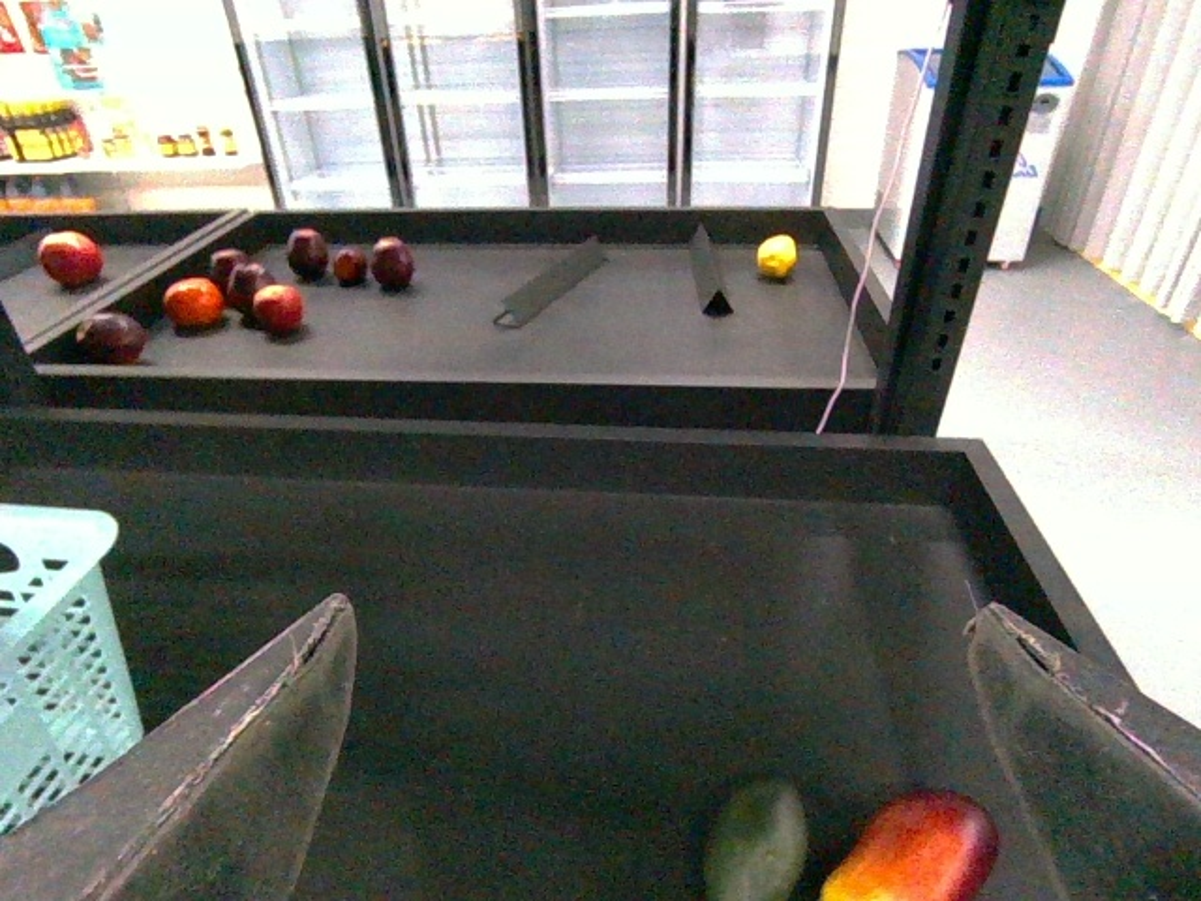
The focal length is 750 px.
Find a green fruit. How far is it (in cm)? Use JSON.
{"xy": [757, 849], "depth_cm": 43.2}
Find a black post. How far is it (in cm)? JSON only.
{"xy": [999, 38], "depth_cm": 57.7}
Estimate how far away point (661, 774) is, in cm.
52.3
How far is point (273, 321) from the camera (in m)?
1.173
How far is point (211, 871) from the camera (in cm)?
6.9
